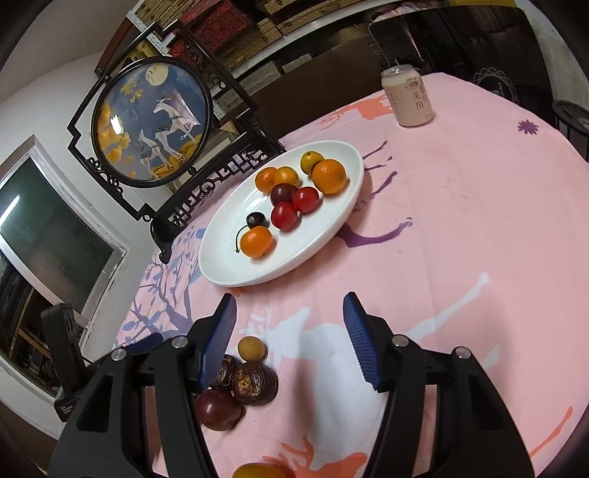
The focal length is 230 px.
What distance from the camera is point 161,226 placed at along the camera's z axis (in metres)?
0.517

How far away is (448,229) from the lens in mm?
153

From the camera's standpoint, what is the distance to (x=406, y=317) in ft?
0.449

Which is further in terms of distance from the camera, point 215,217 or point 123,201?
point 123,201

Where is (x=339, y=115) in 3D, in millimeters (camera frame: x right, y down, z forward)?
(112, -293, 465)

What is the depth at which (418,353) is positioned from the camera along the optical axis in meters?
0.067

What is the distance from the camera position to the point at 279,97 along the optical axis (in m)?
0.980

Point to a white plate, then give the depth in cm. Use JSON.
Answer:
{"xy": [228, 268], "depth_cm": 28.8}

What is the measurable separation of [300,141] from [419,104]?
11.40 inches

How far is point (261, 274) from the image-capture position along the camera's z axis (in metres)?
0.200

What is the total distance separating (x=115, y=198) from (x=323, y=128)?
1.766ft

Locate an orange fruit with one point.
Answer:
(260, 471)

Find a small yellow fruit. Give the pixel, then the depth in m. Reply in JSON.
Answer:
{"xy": [251, 348], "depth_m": 0.175}

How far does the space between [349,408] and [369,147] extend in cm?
31.9

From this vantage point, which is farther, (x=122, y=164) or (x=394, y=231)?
(x=122, y=164)

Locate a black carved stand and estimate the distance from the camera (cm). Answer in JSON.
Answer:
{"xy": [155, 118], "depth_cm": 37.4}

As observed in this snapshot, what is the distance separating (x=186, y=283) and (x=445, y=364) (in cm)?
37.6

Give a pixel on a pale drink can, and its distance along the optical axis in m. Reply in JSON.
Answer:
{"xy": [407, 96], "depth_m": 0.240}

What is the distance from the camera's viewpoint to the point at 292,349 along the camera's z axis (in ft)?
0.570

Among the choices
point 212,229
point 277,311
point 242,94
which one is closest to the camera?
point 277,311

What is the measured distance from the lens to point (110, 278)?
1.055 meters

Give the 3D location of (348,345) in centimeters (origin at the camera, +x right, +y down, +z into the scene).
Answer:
(4.1, 7.7, 15.0)
